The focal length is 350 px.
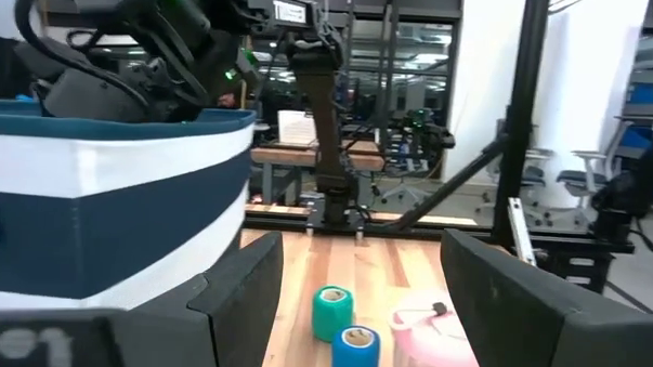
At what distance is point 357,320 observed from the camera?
47.1cm

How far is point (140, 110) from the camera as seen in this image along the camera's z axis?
27.2cm

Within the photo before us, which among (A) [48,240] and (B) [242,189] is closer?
(A) [48,240]

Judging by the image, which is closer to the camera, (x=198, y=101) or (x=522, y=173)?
(x=198, y=101)

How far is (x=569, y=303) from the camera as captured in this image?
0.06 metres

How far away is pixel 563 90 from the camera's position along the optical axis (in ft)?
13.84

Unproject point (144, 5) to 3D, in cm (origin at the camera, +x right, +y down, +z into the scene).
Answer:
(-12.1, -11.8, 23.5)

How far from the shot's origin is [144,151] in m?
0.23

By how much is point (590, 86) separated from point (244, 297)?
17.171ft

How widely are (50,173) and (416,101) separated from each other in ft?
15.75

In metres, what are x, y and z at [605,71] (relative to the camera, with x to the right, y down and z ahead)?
(3.257, -1.301, 3.983)

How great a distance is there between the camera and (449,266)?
9.8 cm

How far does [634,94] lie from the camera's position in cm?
436.6

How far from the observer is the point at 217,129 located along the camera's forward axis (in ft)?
1.05

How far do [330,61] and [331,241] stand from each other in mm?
383

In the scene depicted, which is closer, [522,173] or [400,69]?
[522,173]

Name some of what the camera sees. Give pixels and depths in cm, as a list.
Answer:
- teal roll (334, 309): 41.0 cm

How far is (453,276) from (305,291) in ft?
1.56
